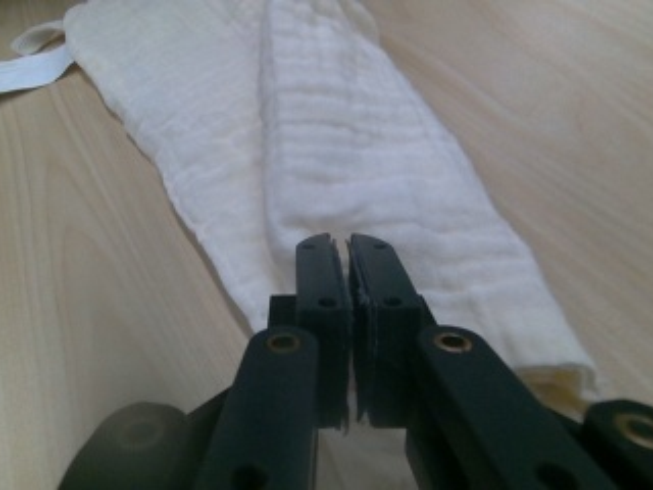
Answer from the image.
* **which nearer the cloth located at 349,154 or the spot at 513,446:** spot at 513,446
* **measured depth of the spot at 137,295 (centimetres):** 15
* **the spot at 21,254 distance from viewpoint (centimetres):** 16
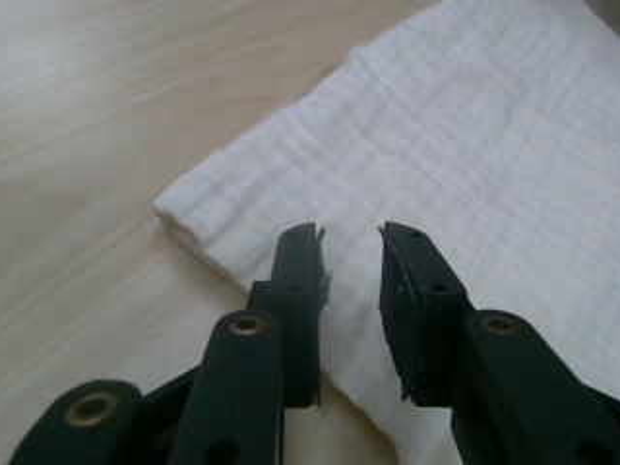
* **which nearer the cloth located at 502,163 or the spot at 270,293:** spot at 270,293
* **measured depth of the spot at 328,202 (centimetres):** 14
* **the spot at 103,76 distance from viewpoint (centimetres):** 16
